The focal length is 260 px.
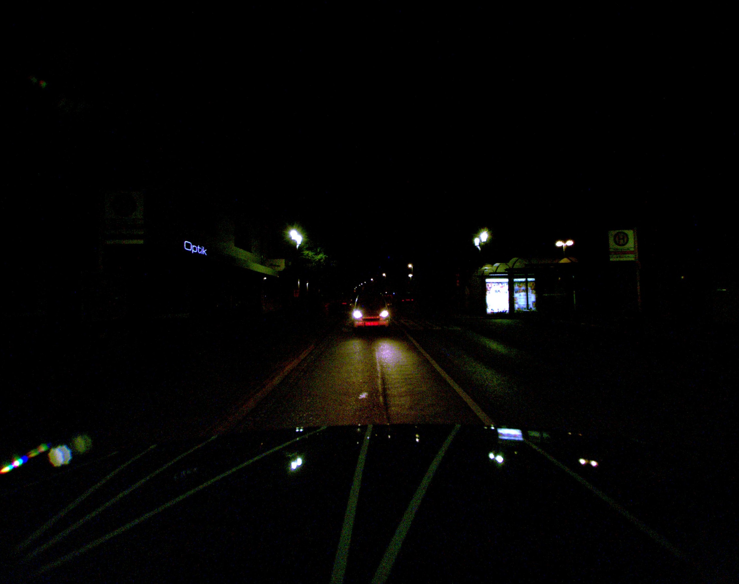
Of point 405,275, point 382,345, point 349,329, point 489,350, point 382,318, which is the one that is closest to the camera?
point 489,350

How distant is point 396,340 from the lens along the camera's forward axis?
906 cm

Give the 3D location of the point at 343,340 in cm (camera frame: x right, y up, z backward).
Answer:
(-99, -163, -935)

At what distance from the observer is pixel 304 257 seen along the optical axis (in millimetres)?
17734

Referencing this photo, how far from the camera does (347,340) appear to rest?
920 cm

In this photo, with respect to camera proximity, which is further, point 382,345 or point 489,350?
point 382,345

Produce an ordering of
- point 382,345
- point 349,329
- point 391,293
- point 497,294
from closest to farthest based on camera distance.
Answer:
point 382,345 < point 349,329 < point 497,294 < point 391,293

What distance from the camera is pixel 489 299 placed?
45.3 feet

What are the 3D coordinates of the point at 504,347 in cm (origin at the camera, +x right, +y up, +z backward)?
(419, -164, -813)

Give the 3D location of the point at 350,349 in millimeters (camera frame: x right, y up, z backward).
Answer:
(-622, -1622, -7786)

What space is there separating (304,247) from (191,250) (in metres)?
8.52

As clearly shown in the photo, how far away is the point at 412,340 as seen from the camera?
29.1 feet

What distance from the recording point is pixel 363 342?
28.4 ft

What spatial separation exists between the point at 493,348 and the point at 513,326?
4526 millimetres

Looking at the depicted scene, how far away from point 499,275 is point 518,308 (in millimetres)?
8741

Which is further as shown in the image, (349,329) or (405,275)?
(405,275)

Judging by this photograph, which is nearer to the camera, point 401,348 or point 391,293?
point 401,348

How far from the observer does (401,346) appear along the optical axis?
7.91 m

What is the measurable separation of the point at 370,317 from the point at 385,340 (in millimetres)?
1275

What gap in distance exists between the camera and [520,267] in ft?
35.5

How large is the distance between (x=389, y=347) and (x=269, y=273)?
11.9 m

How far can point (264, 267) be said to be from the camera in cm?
1855

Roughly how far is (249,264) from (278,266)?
4.64 m
